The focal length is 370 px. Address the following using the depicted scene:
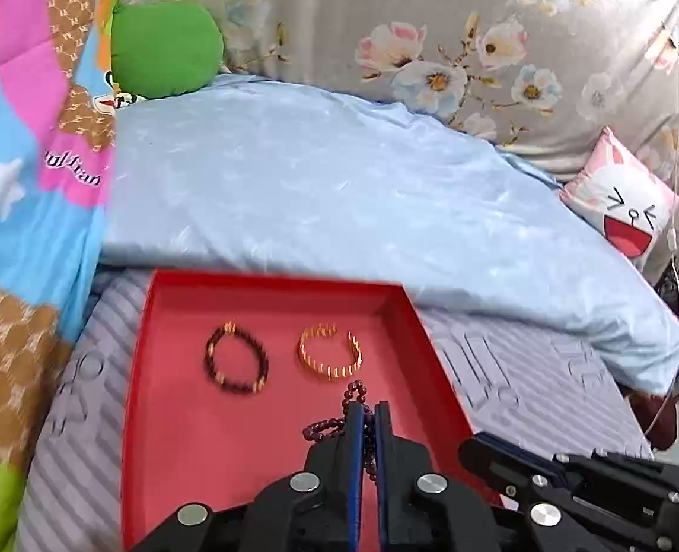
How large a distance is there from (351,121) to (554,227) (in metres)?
0.554

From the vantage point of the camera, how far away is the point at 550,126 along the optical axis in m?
1.018

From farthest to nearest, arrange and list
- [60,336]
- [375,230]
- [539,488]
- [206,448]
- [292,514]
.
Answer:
[375,230] > [60,336] > [206,448] > [539,488] > [292,514]

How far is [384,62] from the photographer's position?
934 mm

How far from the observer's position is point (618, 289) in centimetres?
63.6

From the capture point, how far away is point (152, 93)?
0.693 meters

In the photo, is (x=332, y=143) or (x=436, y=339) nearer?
(x=436, y=339)

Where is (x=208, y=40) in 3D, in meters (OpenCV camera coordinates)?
(-0.353, -0.629, 0.774)

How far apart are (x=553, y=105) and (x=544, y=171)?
240mm

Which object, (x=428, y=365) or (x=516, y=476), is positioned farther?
(x=428, y=365)

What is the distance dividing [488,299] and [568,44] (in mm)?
995

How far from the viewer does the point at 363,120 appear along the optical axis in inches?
34.38

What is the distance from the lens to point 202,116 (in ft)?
2.133

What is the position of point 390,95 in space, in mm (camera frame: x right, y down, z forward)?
(145, -559, 1020)

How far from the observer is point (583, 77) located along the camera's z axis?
2.833ft

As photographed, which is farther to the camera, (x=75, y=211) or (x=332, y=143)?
(x=332, y=143)

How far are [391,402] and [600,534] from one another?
0.239 metres

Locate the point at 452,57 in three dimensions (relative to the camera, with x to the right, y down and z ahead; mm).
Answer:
(316, -657, 908)

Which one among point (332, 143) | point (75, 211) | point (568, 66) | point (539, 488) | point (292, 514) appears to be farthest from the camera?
point (568, 66)

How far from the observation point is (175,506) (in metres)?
0.192

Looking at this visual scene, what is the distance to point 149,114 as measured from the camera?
608 millimetres

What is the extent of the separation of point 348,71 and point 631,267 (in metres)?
1.021

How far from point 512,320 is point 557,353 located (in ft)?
0.270
